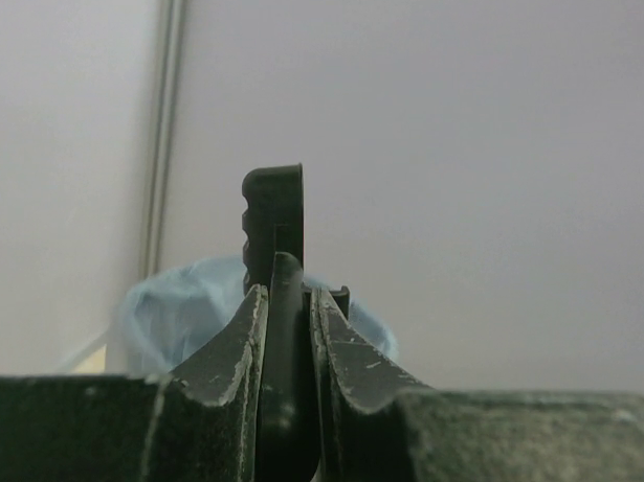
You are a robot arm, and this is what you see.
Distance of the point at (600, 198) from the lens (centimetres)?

About 64.6 cm

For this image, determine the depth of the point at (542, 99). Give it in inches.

About 24.6 in

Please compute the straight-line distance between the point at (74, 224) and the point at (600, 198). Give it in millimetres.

About 762 mm

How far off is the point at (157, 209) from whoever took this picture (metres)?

About 0.836 m

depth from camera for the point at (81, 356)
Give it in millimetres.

About 760 mm

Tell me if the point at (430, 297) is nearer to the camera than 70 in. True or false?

True

